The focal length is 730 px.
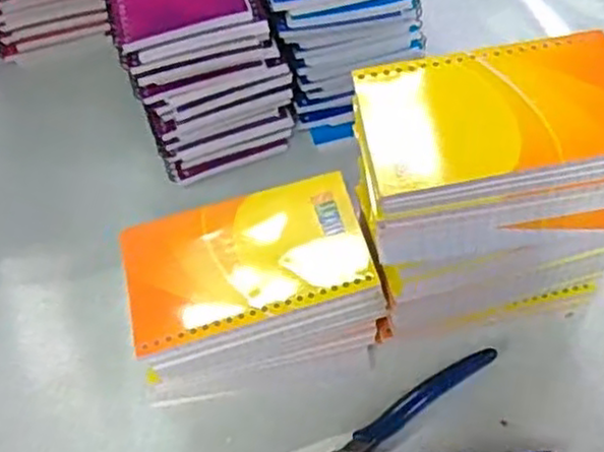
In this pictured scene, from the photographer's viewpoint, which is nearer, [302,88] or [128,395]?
[128,395]

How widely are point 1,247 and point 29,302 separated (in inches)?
2.13

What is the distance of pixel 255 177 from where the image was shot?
1.762 ft

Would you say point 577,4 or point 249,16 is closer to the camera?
point 249,16

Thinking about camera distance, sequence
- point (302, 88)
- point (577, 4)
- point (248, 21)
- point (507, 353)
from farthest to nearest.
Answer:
point (577, 4) → point (302, 88) → point (248, 21) → point (507, 353)

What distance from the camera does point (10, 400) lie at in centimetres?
45.1

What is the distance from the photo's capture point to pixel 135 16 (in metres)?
0.46

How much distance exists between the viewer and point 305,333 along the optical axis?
0.41 metres

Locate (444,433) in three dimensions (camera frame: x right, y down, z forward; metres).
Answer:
(0.079, 0.114, 0.401)

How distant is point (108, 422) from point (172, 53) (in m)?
0.22

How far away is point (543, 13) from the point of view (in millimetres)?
586

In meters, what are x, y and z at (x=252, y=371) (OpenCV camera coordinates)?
(-0.027, 0.083, 0.426)

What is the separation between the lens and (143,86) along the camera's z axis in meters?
0.47

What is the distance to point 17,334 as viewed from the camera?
1.565 ft

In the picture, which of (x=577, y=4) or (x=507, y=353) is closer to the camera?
(x=507, y=353)

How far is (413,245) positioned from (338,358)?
11.2cm

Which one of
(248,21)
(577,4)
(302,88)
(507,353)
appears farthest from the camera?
(577,4)

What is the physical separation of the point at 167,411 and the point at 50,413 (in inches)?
2.71

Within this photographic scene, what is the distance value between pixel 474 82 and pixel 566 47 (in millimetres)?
56

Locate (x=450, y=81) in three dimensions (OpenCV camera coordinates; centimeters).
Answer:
(7.3, -7.0, 35.2)

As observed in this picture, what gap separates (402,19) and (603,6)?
211 millimetres

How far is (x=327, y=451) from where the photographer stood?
40.3 centimetres

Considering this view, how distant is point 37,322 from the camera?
47.7cm
